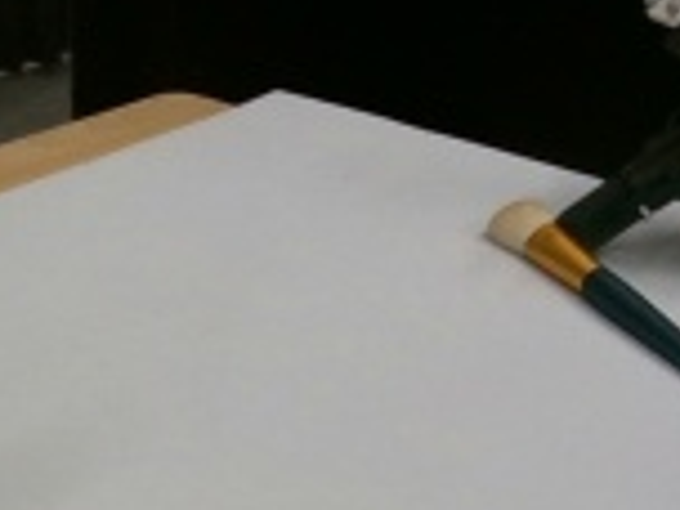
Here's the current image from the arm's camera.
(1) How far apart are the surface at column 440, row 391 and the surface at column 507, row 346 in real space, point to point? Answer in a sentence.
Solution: The direct distance between the surface at column 440, row 391 and the surface at column 507, row 346 works out to 0.052 m.
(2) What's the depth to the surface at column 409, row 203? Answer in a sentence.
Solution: The picture puts the surface at column 409, row 203 at a depth of 0.566 m.
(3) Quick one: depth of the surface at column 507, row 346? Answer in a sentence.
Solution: The surface at column 507, row 346 lies at roughly 0.433 m from the camera.
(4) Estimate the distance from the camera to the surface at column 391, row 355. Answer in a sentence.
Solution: The camera sees the surface at column 391, row 355 at a depth of 0.417 m.
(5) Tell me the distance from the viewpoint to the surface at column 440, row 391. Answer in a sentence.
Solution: Measured from the camera, the surface at column 440, row 391 is 0.396 m away.
